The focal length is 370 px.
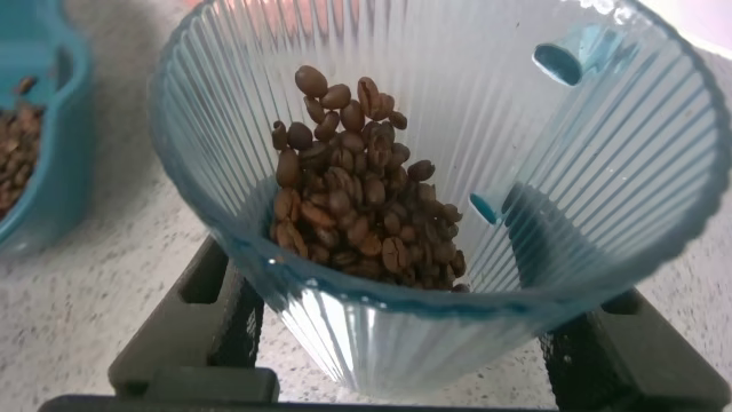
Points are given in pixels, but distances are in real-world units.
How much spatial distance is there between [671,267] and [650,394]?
27.0 cm

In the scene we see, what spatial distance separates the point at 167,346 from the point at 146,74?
28.4 centimetres

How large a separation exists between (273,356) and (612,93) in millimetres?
222

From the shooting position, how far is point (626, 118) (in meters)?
0.10

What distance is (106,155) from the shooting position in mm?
265

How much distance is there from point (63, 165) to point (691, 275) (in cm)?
41.4

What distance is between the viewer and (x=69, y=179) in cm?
20.8

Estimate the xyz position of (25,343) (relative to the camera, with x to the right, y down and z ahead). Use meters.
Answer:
(-0.208, 0.082, 0.227)

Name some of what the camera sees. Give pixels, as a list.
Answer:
- cup (459, 172)

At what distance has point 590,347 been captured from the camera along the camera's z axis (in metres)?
0.08

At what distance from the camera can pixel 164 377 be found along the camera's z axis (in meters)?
0.06

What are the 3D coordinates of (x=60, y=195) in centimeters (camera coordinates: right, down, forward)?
(-16.7, -0.8, 20.2)

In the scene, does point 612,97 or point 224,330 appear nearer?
point 224,330

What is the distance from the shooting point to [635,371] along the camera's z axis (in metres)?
0.07

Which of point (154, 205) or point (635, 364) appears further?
point (154, 205)

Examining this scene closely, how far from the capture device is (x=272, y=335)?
23.9 cm

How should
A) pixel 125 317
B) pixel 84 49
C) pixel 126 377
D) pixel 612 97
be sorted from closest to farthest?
pixel 126 377 → pixel 612 97 → pixel 84 49 → pixel 125 317

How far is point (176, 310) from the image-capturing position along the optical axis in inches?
3.01
